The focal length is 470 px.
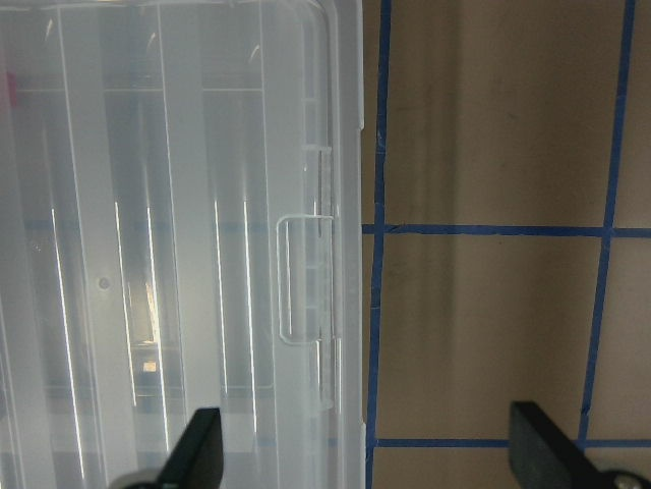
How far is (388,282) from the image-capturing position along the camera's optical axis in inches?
19.36

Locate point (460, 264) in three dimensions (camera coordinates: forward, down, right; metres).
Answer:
(0.490, 0.020, 0.137)

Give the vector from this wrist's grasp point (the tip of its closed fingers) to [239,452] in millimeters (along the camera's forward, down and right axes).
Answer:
(281, 137, -94)

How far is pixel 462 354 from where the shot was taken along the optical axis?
1.660ft

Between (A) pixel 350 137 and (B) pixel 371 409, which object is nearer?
(A) pixel 350 137

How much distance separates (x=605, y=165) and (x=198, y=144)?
39.6cm

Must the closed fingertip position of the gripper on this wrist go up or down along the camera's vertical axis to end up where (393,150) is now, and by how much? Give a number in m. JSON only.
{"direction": "up", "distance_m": 0.151}

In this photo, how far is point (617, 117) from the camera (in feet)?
1.534

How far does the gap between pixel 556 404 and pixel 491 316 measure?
0.127 meters

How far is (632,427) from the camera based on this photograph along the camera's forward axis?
0.522m

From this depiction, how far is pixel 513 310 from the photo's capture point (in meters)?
0.498

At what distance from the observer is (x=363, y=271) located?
48.8 centimetres

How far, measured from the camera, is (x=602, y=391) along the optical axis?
0.515 metres

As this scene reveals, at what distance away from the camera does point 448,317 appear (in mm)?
499

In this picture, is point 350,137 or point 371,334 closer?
point 350,137

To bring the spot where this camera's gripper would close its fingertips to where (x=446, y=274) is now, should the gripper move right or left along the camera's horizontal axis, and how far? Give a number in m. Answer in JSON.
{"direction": "right", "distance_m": 0.111}

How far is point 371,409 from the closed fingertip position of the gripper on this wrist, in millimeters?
376

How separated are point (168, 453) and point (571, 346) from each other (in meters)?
0.420

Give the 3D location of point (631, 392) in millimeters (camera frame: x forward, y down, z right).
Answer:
(515, 162, 332)

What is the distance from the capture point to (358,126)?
0.294 metres

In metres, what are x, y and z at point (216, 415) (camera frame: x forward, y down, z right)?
(0.139, 0.050, -0.033)

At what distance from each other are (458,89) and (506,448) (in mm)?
389

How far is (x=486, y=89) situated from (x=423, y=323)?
0.800ft

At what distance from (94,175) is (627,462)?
0.628 m
